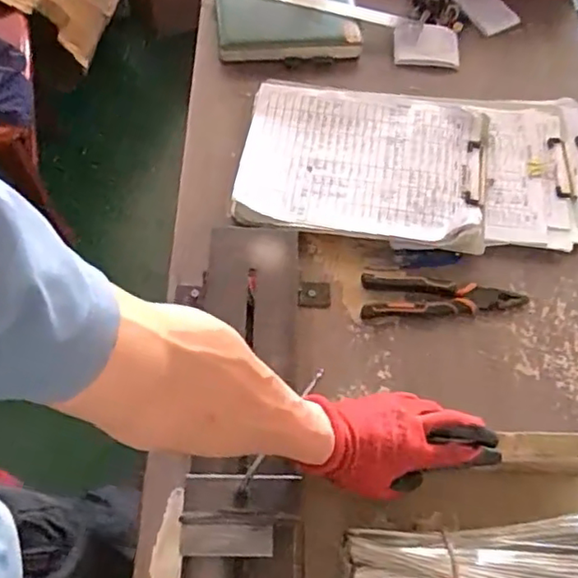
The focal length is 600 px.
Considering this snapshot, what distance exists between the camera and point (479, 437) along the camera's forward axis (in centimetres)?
55.2

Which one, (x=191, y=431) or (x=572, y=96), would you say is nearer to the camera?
(x=191, y=431)

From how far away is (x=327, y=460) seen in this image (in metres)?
0.522

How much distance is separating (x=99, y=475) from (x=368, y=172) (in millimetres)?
633

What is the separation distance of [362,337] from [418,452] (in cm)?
17.1

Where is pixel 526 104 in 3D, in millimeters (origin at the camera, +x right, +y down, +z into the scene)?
(321, -250, 802)

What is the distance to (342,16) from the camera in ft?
2.822

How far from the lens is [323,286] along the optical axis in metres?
0.705

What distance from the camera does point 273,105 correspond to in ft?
2.579

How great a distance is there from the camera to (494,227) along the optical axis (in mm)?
725

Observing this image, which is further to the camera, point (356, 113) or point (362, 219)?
point (356, 113)

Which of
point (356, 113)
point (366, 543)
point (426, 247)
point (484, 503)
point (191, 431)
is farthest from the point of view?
point (356, 113)

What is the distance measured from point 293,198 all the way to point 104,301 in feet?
1.510

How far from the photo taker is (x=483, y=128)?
777 millimetres

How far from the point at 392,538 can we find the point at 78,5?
122.5 centimetres

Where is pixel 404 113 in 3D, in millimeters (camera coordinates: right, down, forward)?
(150, -230, 776)

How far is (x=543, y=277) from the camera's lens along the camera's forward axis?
0.710m

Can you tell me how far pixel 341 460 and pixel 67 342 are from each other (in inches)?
13.08

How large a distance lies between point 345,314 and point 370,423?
0.172 m

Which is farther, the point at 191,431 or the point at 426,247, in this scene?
the point at 426,247

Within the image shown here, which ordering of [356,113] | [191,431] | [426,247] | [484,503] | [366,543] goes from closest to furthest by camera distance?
[191,431], [366,543], [484,503], [426,247], [356,113]

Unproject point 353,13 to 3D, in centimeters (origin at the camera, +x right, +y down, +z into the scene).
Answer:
(9.3, -39.9, 85.5)

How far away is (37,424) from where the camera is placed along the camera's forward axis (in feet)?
3.115
